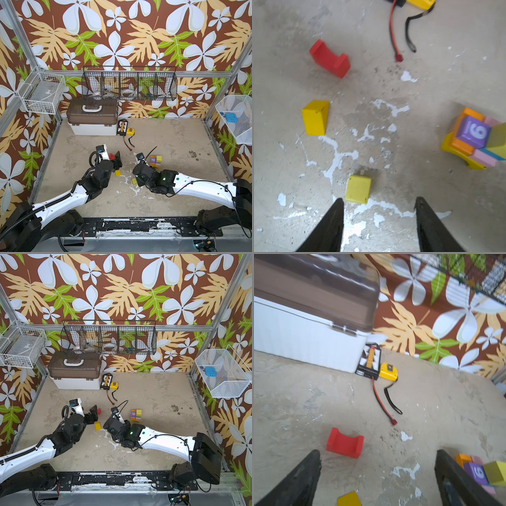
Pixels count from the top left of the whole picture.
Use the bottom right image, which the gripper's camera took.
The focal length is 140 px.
<question>How big is the gap between the gripper tips and the red arch block at pixel <345, 443>? Round it.</question>
<answer>0.19 metres</answer>
